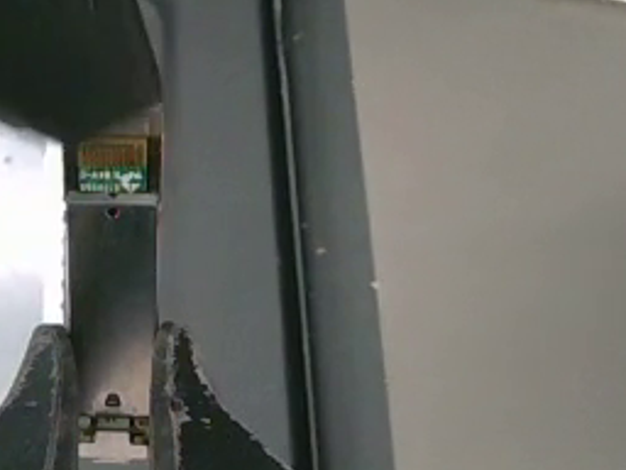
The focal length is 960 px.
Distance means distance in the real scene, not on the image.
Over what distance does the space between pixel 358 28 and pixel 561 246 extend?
0.427ft

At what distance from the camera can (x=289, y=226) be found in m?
0.415

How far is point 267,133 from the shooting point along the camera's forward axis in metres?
0.424

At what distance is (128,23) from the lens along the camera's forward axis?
0.092 m

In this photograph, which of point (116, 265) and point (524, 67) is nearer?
point (116, 265)

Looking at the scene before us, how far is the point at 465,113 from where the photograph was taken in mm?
384

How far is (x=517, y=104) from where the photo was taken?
37.6cm

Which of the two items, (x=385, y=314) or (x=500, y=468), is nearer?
(x=500, y=468)

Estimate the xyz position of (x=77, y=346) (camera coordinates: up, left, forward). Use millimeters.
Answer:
(-16, 34, 134)

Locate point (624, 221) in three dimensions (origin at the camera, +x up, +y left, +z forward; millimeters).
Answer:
(5, -104, 347)

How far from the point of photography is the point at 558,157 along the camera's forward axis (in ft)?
1.191

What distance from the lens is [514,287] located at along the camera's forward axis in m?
0.359

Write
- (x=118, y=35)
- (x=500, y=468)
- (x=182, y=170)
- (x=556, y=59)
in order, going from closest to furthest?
(x=118, y=35), (x=500, y=468), (x=556, y=59), (x=182, y=170)

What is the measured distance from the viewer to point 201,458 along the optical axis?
9.4 cm

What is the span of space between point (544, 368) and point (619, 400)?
0.026m

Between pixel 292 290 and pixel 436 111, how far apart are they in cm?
9.3

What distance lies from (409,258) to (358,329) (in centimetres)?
3.5

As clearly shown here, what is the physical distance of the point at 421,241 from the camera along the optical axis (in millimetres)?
380

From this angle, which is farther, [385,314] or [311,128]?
[311,128]

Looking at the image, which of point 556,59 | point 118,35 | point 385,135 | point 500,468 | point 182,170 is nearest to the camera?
point 118,35

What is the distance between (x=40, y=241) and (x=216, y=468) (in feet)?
1.330

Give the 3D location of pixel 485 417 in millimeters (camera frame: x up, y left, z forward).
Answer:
(-64, -59, 352)

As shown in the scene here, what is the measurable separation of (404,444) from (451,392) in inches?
1.02
